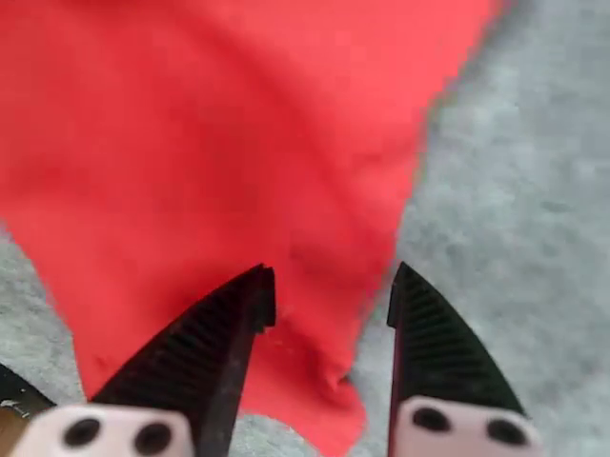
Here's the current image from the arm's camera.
<question>Camera distance of the spot at pixel <321, 327>? Give it in cm. Roughly is fine. Tell me briefly.</question>
<answer>Maybe 17 centimetres.</answer>
<question>Say the depth of the spot at pixel <274, 435>. Give it in cm. Roughly is fine. Tell me briefly.</question>
<answer>About 23 centimetres from the camera.</answer>
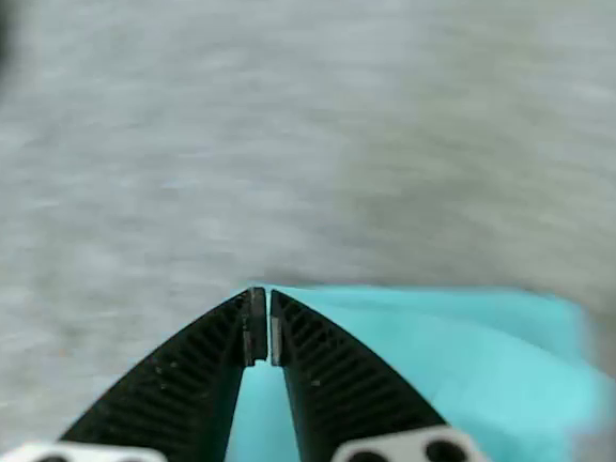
<question>Camera distance of the spot at pixel <244, 410>? Give it in cm. Roughly is fine. Tell me briefly.</question>
<answer>Maybe 22 centimetres.</answer>
<question>Say the depth of the spot at pixel <433, 158>. Give it in cm. Roughly is fine. Tell me briefly.</question>
<answer>About 24 centimetres from the camera.</answer>
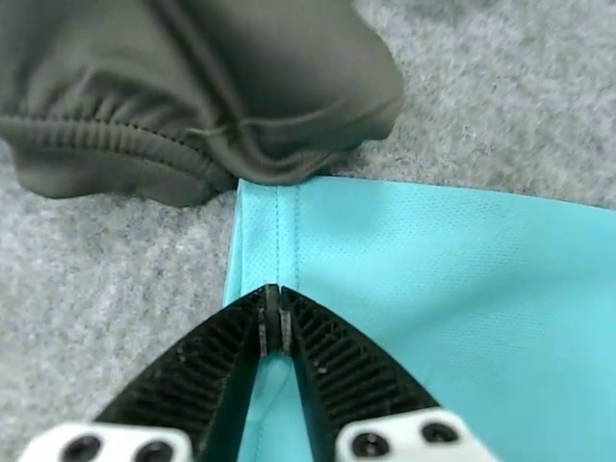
<question>Camera distance of the spot at pixel <609, 155>? Give it in cm. Roughly is fine. Tell me briefly.</question>
<answer>Maybe 16 centimetres.</answer>
<question>Say the depth of the spot at pixel <432, 360>. Give it in cm. Roughly is fine. Tell me briefly.</question>
<answer>About 14 centimetres from the camera.</answer>
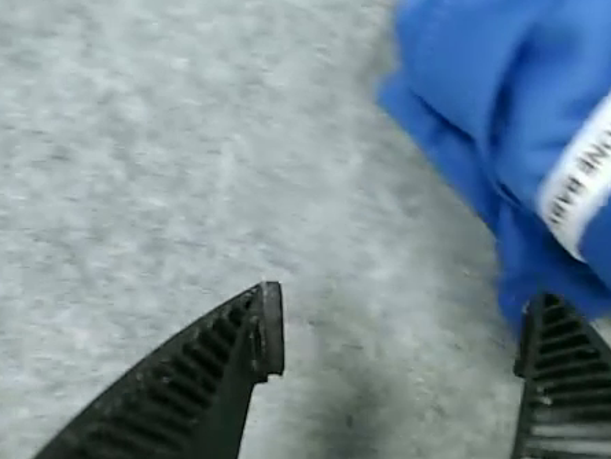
<question>Camera distance of the spot at pixel <453, 88>? Give it in cm. Roughly is fine. Tell me briefly.</question>
<answer>Maybe 13 centimetres.</answer>
<question>Say the depth of the spot at pixel <6, 132>. Give it in cm. Roughly is fine. Tell me briefly.</question>
<answer>About 15 centimetres from the camera.</answer>
